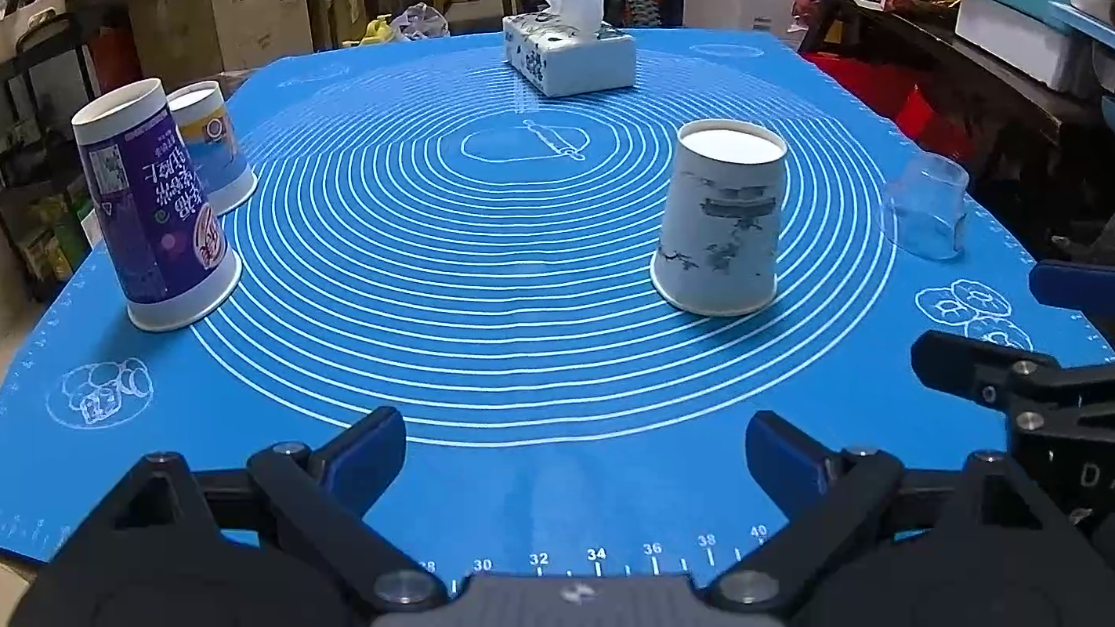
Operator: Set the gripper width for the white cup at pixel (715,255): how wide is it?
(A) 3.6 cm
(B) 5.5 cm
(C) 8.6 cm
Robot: B
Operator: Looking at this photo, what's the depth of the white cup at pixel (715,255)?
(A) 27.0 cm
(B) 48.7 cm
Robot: A
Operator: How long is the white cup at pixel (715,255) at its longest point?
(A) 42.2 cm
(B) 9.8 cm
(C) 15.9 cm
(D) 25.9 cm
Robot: B
